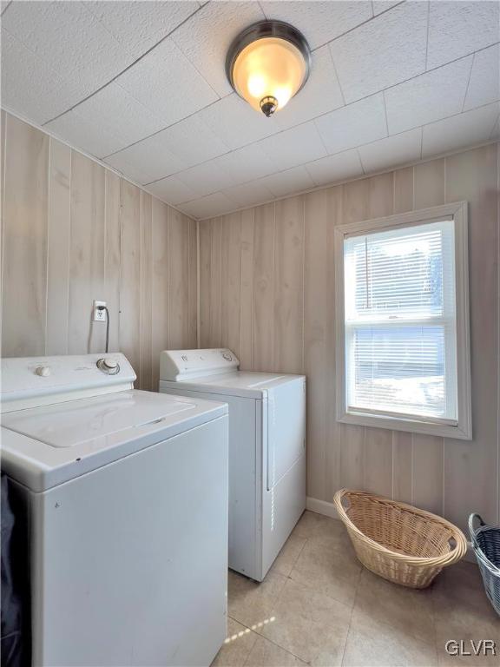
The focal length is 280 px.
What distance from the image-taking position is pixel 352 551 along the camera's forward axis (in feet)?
5.34

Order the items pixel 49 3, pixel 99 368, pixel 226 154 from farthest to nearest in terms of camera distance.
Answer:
pixel 226 154 → pixel 99 368 → pixel 49 3

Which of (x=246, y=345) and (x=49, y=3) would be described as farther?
(x=246, y=345)

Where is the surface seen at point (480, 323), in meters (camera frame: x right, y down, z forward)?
(1.30, -0.06, 1.56)

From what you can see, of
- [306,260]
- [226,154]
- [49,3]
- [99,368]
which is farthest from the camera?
[306,260]

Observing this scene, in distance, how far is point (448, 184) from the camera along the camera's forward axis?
165 centimetres

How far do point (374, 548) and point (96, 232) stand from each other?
7.68 ft

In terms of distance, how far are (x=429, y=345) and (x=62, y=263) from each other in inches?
86.6

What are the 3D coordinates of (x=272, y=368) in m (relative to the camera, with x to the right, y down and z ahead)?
(0.18, 0.28, 2.18)

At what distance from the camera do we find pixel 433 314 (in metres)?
1.68

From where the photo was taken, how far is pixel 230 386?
1519 millimetres

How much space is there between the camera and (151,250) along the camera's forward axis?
2086 mm

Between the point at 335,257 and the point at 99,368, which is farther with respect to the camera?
the point at 335,257

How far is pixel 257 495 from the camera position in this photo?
1.40 m

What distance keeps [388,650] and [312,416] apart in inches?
44.4

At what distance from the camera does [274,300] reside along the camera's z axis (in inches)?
85.9

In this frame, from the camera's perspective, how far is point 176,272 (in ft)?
7.59

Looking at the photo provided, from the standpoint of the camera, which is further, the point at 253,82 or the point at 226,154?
the point at 226,154

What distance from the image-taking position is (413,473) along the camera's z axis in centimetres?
171

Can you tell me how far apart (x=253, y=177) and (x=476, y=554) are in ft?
7.92

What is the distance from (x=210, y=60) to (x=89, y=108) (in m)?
0.65

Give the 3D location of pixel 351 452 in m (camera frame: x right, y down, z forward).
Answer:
(0.70, 0.81, 1.88)

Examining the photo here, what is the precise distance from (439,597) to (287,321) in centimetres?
170
